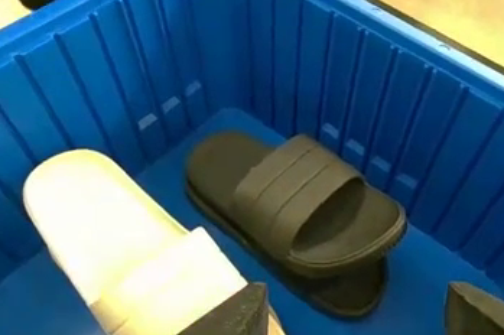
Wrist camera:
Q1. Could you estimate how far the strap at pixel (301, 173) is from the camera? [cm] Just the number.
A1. 36.1

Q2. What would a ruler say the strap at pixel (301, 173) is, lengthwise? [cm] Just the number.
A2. 9.1

